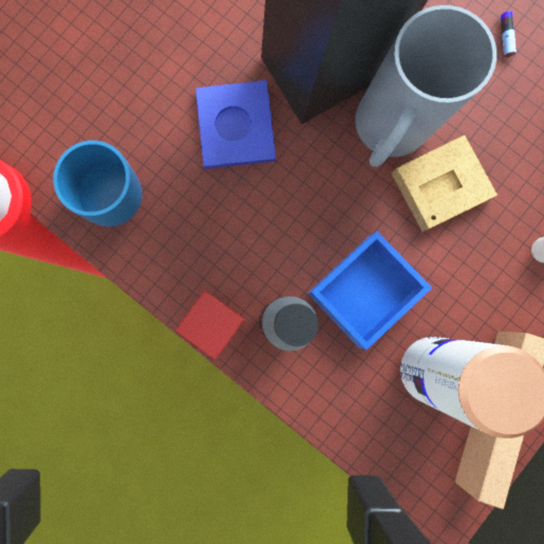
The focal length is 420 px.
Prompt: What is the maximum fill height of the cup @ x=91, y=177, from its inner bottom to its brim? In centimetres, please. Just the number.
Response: 4.9

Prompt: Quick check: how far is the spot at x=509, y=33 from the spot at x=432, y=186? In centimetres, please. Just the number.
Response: 18.0

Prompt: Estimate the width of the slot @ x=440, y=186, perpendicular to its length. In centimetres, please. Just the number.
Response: 2.0

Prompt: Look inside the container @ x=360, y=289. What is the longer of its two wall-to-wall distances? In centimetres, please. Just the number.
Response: 7.6

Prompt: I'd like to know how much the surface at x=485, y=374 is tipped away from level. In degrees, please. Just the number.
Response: 0

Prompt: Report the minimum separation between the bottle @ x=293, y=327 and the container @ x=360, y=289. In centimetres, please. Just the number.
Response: 1.8

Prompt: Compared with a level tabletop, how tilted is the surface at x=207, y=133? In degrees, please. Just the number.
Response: 0

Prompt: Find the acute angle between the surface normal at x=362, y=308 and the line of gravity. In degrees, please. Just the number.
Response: 0

